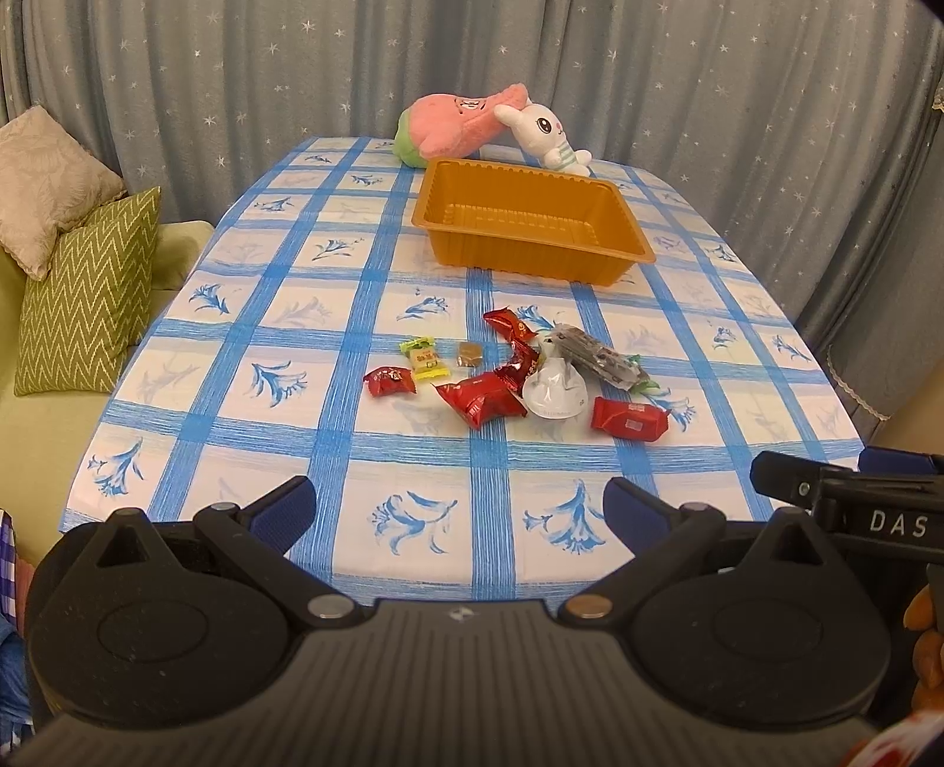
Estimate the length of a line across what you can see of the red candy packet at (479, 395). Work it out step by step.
True size ≈ 3.5 cm
Edges: (474, 376), (487, 421)
Size in pixels = √((487 - 474)² + (421 - 376)²) = 47 px
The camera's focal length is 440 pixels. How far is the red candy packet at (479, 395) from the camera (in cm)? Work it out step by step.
Distance = focal length · true size / size in pixels = 440 · 3.5 / 47 = 32.8 cm
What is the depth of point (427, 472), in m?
0.309
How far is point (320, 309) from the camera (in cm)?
42.3
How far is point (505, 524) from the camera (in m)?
0.285
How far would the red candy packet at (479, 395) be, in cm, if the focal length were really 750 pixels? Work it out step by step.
Distance = focal length · true size / size in pixels = 750 · 3.5 / 47 = 55.9 cm
